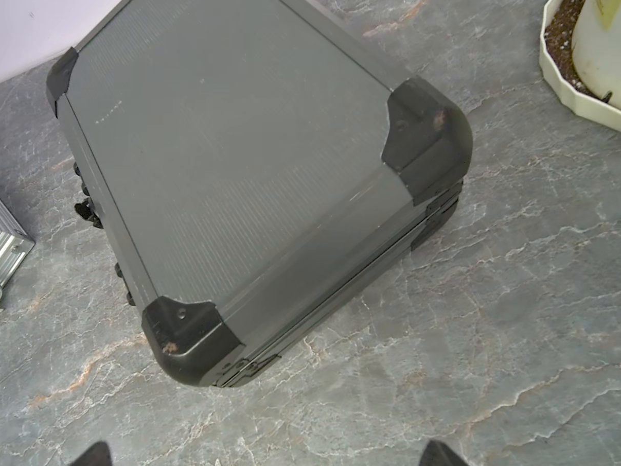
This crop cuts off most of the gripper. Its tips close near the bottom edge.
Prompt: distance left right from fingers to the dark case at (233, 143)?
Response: 2.2 cm to the left

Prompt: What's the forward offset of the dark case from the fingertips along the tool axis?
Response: 16.7 cm

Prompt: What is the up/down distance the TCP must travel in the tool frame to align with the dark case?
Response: 5.5 cm up

